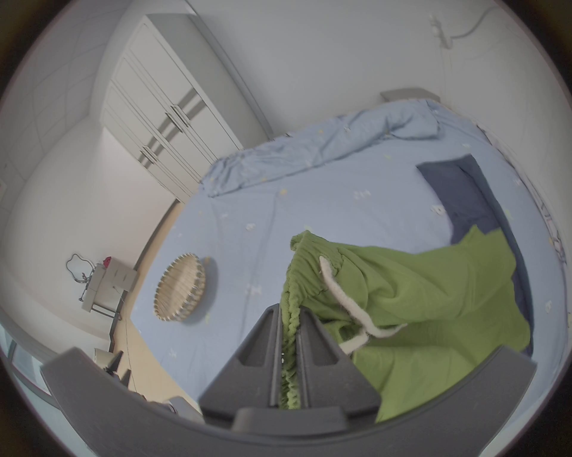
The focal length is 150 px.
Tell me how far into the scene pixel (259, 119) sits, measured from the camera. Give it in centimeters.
Approx. 139.6 cm.
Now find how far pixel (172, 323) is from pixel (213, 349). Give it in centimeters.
Approx. 27.2 cm.
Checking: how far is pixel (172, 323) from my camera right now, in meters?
Approx. 0.472 m.
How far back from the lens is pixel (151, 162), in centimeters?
Approx. 146.4 cm.
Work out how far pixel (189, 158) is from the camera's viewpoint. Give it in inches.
Approx. 53.8 in.
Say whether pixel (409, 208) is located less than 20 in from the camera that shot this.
Yes.
